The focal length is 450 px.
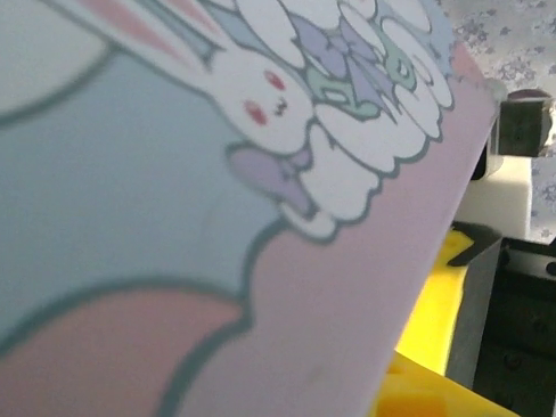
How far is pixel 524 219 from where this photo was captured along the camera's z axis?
0.604 ft

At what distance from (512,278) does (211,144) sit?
0.543 feet

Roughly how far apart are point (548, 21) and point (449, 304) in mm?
626

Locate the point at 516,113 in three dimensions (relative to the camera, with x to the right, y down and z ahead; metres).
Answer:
(0.097, -0.039, 0.175)

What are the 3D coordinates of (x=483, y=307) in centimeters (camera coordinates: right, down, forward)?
(7.1, 3.4, 15.0)

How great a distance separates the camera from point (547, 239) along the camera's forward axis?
24.38 inches

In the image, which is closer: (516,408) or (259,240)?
(259,240)

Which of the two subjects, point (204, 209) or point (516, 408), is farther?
point (516, 408)

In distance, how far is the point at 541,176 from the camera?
2.007 ft

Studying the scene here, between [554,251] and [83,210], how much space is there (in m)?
0.18

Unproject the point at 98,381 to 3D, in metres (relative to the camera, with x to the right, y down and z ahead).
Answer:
(-0.015, 0.014, 0.037)

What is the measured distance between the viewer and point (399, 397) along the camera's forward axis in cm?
6.8

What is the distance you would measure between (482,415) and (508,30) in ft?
2.24

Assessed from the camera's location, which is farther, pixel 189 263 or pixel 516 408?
pixel 516 408

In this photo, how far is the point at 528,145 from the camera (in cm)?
17.6

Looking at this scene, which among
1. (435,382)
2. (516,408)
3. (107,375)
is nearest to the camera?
(107,375)

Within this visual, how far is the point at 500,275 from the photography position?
0.18 m

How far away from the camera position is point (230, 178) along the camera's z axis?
0.175 feet

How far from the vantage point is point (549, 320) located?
0.529ft

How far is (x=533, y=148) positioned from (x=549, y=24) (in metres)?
0.54

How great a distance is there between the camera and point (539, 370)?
15.8 cm

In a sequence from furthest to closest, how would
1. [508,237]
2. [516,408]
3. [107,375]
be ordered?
[508,237], [516,408], [107,375]

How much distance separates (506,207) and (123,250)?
7.15 inches
